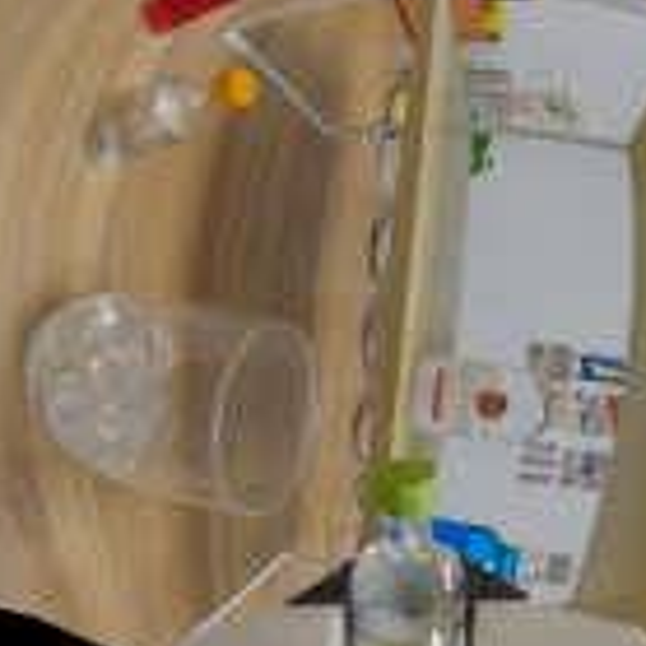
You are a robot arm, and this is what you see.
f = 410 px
What's the distance between pixel [592, 499] and pixel [494, 95] in cm? No need to be exact. Don't use digits. one hundred ninety-three centimetres
Figure out whether pixel [597, 402] or the green cap located at [406, 490] is nearer the camera. the green cap located at [406, 490]
Is the camera closer to pixel [508, 323] than to pixel [332, 560]? no
i need the depth for pixel [615, 364]
Answer in cm. No need to be exact. Don't use digits. one hundred fifty-seven centimetres
